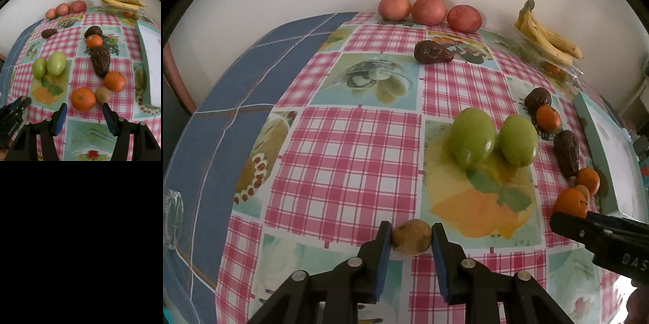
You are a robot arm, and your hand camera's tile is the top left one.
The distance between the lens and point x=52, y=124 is 2.6 inches.
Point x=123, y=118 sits 2.6 inches from the camera.
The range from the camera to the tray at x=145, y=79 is 4.0 inches.
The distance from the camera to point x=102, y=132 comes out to 4.2 inches.
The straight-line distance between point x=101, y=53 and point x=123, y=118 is 4.1 inches.
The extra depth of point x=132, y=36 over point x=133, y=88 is 1.2 inches.
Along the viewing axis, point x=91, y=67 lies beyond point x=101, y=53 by 1.2 inches.
